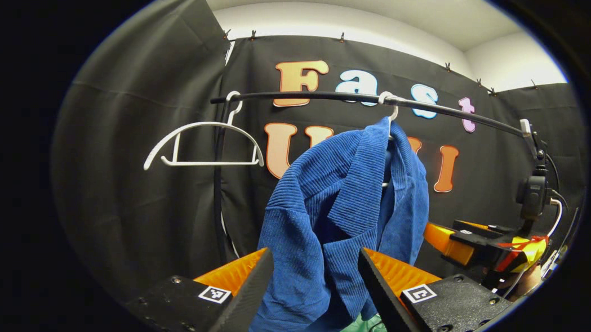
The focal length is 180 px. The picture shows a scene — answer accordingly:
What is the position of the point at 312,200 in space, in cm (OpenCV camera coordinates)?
(2.0, 4.7, 21.3)

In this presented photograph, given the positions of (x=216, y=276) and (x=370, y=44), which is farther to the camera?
(x=370, y=44)

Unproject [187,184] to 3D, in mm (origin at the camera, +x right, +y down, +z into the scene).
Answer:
(-521, 94, 750)

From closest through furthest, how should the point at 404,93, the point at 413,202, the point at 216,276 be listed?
the point at 216,276, the point at 413,202, the point at 404,93

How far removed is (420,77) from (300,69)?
29.74 inches

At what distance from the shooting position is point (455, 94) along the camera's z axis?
76.5 centimetres

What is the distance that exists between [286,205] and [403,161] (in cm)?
23.7

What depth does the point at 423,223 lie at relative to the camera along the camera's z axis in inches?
11.67

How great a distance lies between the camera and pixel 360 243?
7.92 inches

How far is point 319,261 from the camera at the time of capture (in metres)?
0.186

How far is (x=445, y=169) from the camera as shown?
800 millimetres

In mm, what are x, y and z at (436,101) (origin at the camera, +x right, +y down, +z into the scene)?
(846, -472, 791)

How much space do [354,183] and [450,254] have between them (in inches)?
6.36

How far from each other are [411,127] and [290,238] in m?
0.949

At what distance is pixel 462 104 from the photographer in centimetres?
75.8

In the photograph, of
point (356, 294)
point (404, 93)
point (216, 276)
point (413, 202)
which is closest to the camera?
point (216, 276)

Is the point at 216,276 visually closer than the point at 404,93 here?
Yes

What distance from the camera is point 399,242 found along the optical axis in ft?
0.983

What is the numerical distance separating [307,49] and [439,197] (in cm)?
129.7

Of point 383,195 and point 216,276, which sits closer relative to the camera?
point 216,276

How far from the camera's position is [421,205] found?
29.7 centimetres

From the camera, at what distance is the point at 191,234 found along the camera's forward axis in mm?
738

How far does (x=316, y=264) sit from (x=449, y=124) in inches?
46.41
